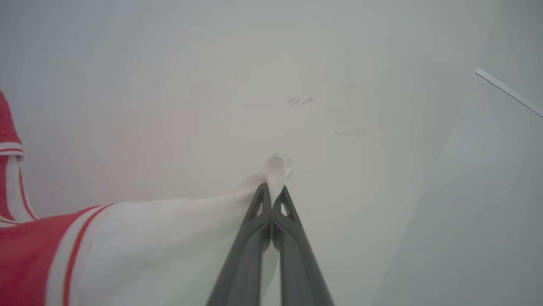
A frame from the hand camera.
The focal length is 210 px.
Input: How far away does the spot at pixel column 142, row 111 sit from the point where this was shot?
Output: 0.365m
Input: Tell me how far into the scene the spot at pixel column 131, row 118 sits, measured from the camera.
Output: 0.363m
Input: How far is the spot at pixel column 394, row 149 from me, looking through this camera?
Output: 0.371m
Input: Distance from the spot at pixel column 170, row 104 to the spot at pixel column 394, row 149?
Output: 0.405m
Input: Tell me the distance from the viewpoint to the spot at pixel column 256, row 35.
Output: 0.378m
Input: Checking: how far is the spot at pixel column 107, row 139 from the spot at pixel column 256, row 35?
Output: 0.321m
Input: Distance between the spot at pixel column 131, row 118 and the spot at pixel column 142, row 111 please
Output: 0.023m
